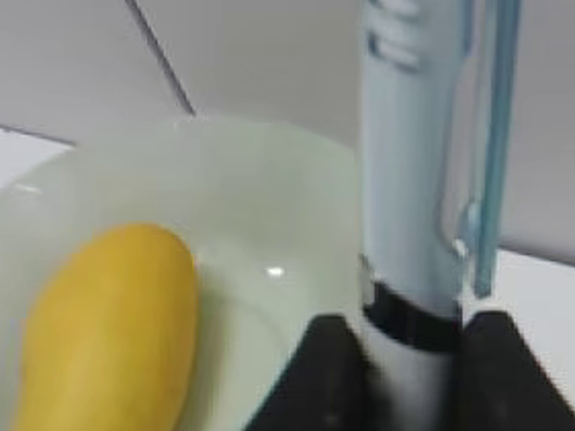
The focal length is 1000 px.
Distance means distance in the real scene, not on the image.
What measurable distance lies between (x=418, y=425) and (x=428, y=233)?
2.3cm

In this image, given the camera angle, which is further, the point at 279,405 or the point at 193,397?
the point at 193,397

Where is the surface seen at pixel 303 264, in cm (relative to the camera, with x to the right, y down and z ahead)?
(0.7, 2.2, 45.1)

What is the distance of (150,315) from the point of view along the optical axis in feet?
1.35

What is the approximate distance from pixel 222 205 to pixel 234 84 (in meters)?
0.06

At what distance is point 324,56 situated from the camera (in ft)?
1.27

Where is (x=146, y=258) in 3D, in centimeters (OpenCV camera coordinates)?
(-5.7, 1.7, 42.6)

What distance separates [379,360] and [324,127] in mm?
332

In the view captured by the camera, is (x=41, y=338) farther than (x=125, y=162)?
No

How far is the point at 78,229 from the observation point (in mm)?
472

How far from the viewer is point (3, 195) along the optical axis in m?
0.47

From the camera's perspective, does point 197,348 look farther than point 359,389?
Yes

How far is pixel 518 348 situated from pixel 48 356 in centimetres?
32.3

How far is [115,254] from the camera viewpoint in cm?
42.5

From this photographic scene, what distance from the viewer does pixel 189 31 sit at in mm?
418

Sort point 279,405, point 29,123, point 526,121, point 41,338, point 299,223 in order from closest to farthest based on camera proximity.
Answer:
point 279,405 → point 526,121 → point 41,338 → point 299,223 → point 29,123

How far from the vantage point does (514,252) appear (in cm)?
44.0

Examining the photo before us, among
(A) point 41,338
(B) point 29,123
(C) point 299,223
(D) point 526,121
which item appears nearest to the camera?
(D) point 526,121

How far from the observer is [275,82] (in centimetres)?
42.0

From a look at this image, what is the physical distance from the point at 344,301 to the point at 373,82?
13.46 inches

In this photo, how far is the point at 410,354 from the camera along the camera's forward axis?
0.341 feet

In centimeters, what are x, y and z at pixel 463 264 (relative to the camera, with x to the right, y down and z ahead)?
(1.9, 0.5, 10.7)
